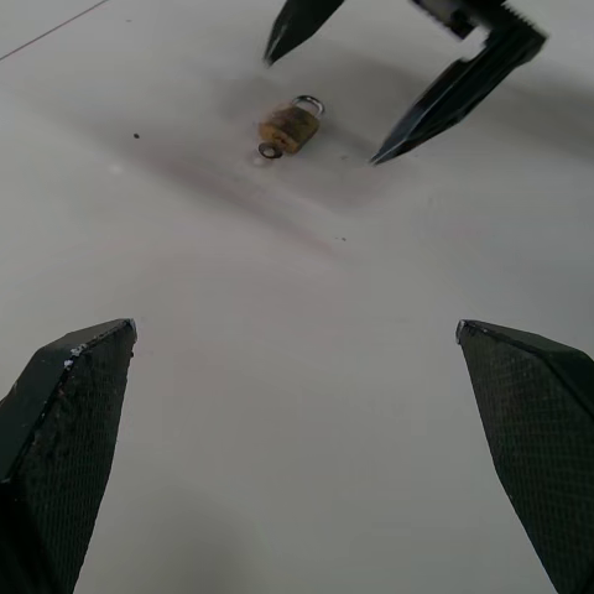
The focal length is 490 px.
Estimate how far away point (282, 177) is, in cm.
23.4
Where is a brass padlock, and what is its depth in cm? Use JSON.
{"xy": [290, 126], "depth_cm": 24.3}
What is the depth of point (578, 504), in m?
0.07
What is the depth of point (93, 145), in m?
0.23
